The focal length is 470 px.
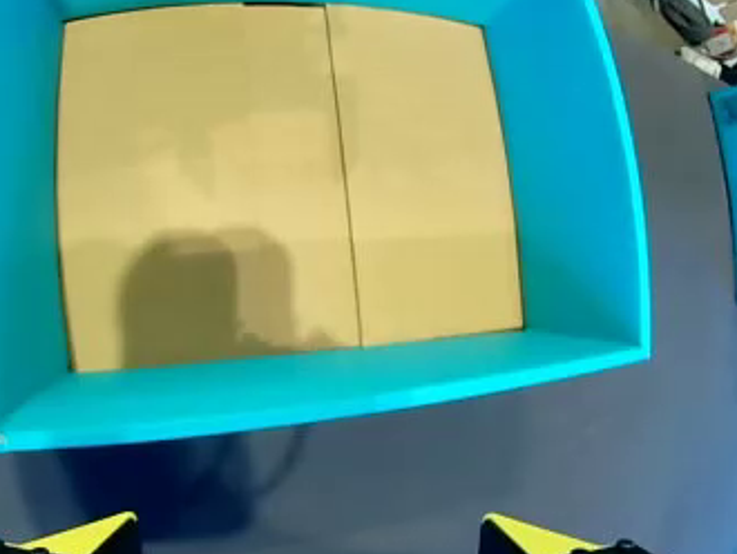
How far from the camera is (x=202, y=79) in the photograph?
1.031 ft

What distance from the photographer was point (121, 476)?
0.290 m

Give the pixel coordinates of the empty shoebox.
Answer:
(273,392)

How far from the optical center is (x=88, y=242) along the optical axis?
0.288 metres

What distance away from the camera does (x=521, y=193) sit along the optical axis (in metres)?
0.377

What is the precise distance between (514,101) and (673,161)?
269 mm

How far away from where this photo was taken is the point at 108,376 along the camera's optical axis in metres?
0.270

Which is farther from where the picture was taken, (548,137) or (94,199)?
(548,137)

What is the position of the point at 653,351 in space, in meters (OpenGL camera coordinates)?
(0.318, -0.070, -0.452)

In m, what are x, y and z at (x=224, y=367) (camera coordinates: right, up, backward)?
(-0.094, -0.058, -0.294)

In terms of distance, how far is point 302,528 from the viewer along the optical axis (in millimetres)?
330

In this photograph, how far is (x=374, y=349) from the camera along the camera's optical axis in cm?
33.6

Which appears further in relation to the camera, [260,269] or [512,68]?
[512,68]

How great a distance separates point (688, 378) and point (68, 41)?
2.359 feet

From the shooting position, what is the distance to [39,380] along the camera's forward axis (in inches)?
8.73

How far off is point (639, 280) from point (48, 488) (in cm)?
44.1

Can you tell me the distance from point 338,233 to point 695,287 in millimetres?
450
